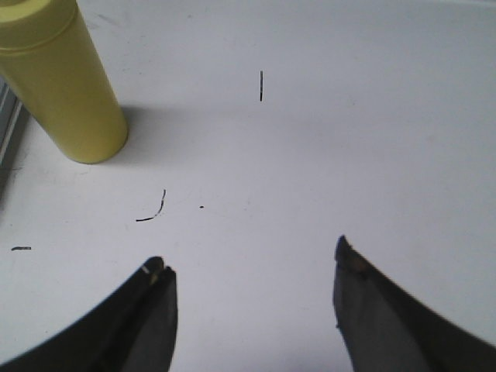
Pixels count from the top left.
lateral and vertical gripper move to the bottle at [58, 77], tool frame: Left by 12.4 cm and up by 4.4 cm.
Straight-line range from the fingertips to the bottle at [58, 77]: 20.2 cm.
